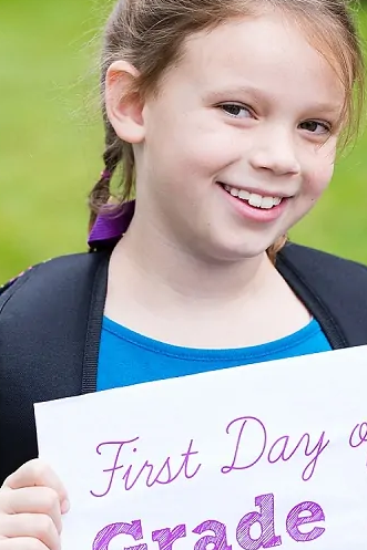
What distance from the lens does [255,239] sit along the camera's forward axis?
1.36 metres

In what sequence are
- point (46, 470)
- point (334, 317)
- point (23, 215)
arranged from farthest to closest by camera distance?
point (23, 215) > point (334, 317) > point (46, 470)

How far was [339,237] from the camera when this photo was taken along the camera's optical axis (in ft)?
16.1

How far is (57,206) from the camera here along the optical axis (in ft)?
17.5

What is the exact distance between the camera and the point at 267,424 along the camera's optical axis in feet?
4.47

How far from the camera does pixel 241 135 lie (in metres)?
1.32

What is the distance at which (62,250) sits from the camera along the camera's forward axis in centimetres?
484

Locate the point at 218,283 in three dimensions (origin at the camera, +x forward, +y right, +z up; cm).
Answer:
(143, 4, -1)

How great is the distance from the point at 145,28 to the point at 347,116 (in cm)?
27

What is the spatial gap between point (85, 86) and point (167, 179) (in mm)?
420

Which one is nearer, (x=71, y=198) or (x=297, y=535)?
(x=297, y=535)

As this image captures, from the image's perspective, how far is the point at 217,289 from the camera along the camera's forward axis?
1437 mm

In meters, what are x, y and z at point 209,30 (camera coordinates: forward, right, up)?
(1.36, 0.03, 0.28)

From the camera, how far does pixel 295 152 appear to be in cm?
135

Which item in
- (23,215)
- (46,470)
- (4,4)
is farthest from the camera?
(4,4)

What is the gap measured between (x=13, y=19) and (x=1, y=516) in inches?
287

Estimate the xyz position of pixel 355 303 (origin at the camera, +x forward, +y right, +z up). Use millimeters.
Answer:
(1527, 221, -37)

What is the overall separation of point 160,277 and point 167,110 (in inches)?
8.0

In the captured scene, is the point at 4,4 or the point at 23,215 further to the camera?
the point at 4,4

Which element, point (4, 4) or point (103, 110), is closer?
point (103, 110)

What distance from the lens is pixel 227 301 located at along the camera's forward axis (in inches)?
57.0

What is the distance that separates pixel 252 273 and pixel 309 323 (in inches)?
4.0

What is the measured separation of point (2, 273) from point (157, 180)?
333 centimetres
